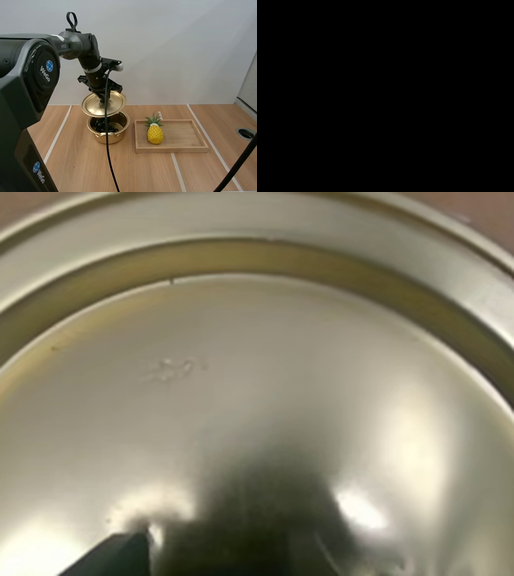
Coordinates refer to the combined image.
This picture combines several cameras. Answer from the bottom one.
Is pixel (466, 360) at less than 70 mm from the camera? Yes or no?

No

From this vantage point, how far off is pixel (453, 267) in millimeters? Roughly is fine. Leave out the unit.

141

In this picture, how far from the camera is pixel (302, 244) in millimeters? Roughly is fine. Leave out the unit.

144

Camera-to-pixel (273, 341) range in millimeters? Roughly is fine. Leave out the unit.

147

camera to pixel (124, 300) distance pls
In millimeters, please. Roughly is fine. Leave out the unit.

151

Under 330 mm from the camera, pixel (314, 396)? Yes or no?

Yes

